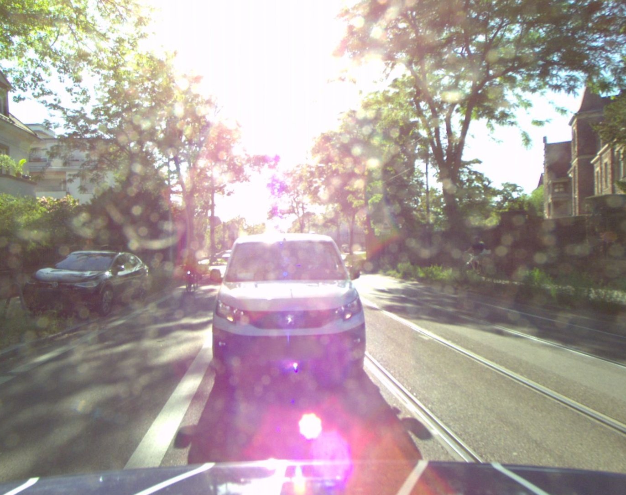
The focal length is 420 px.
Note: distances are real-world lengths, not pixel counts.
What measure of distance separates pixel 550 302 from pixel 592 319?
2009mm

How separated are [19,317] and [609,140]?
19665 millimetres

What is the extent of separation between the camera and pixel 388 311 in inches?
432

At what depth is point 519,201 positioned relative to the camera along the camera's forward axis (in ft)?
259

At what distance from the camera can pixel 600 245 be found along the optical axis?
529 inches

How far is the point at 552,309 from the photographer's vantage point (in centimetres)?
1035

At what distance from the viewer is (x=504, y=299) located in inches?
484

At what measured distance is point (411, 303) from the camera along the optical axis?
12.4 metres

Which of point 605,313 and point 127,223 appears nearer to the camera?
point 605,313

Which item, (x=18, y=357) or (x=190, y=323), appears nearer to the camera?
(x=18, y=357)

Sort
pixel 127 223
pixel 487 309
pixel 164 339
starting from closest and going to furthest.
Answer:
1. pixel 164 339
2. pixel 487 309
3. pixel 127 223

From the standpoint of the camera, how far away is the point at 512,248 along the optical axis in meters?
18.0

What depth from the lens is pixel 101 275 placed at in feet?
33.6

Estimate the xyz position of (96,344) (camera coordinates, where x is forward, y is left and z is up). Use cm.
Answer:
(749, 410, -182)

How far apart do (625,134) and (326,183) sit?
36.2 metres

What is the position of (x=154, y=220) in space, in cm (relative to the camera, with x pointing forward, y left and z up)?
(2910, 1148, 190)

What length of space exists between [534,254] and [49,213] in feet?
69.9

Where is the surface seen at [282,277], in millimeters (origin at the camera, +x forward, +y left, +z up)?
(6722, 527, -490)

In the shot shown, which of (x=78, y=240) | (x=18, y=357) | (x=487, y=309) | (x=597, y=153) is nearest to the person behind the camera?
(x=18, y=357)

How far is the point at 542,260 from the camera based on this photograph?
16.3 meters

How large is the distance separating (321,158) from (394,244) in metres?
9.24

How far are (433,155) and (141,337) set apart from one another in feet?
40.6

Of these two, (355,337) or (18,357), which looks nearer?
(355,337)
